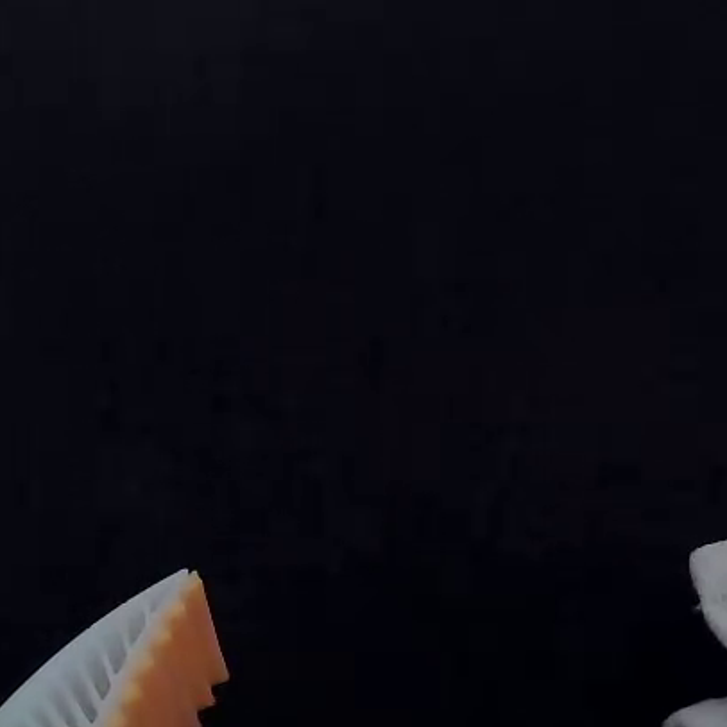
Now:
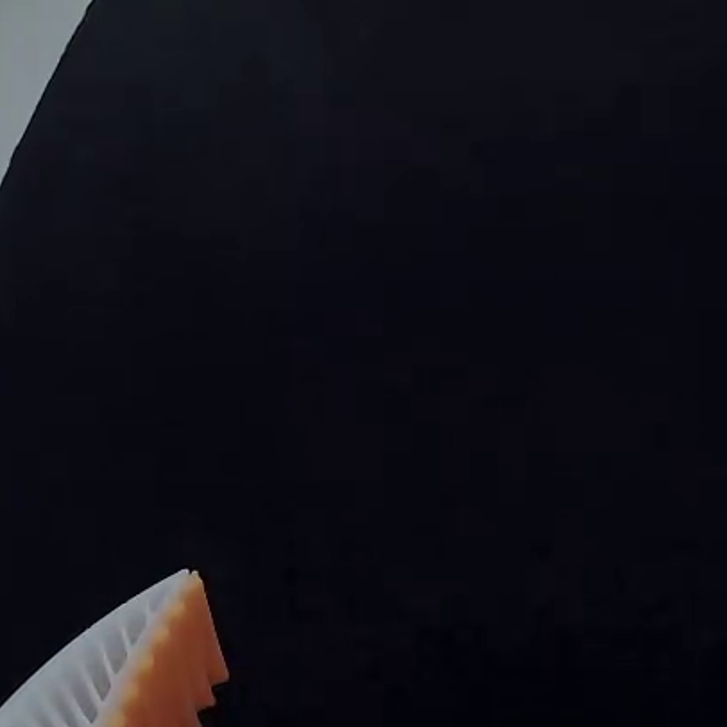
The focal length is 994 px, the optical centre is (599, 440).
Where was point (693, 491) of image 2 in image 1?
[639, 415]
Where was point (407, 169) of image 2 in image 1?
[340, 55]
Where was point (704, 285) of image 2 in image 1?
[649, 196]
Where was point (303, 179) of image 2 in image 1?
[230, 63]
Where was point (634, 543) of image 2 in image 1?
[578, 468]
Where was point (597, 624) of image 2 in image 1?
[541, 555]
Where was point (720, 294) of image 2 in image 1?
[666, 206]
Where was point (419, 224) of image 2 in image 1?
[351, 114]
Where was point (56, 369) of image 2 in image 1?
out of view
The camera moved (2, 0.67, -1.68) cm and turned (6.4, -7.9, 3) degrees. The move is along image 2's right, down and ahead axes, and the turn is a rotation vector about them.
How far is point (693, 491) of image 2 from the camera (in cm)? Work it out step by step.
Match in image 1: (639, 415)
Lens distortion: small
Without the rotation = (639, 415) rotated by (-6.4, 7.9, -3) degrees = (780, 521)
Disparity in x = 780 - 693 = 87 px
Pixels from centre = 780 - 599 = 181 px
Depth = (focal length * move right - pixels from centre * move ahead) / disparity = (994 * 2 - 181 * (-1.68)) / 87 = (1988 - (-304.08)) / 87 = 2292.08 / 87 = 26.3 cm
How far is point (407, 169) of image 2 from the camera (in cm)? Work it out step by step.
Match in image 1: (340, 55)
Lens distortion: too large to triangulate
Depth by eye ≈ 36.3 cm
